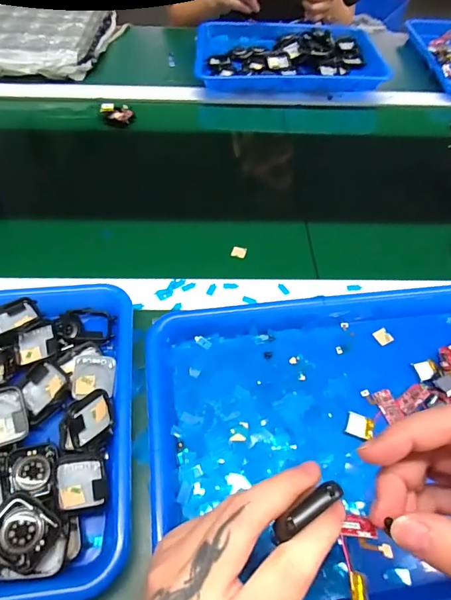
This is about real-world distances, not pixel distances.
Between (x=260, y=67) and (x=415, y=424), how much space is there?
0.68 meters

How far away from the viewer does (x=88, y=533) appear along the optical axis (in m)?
0.28

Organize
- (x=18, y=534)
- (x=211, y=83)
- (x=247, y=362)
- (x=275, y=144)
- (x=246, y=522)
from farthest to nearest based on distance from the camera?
(x=275, y=144)
(x=211, y=83)
(x=247, y=362)
(x=18, y=534)
(x=246, y=522)

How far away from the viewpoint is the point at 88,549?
0.28 metres

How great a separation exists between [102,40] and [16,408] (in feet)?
2.31

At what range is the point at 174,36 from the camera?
94.7 centimetres

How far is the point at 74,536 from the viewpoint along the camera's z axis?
276 mm

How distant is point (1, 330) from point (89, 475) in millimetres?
149

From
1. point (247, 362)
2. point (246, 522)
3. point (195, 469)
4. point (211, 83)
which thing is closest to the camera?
point (246, 522)

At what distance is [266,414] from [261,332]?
80 millimetres

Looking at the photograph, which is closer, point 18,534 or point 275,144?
point 18,534

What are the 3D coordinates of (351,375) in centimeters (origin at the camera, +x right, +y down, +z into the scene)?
(11.6, 6.9, 36.9)

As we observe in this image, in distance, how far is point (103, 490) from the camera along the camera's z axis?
0.976 feet

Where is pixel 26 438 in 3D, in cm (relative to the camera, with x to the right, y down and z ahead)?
(-15.3, 10.7, 31.0)

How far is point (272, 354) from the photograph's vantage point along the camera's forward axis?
376mm

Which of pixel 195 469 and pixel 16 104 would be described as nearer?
pixel 195 469

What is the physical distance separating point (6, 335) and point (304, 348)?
0.876 feet

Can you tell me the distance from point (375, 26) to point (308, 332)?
62.17 inches

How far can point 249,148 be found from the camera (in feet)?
3.73

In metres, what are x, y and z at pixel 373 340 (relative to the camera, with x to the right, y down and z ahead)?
(0.144, 0.039, 0.392)

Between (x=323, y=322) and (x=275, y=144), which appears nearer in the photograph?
(x=323, y=322)

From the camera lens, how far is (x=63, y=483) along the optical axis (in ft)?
0.97

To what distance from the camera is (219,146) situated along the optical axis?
108.9 centimetres
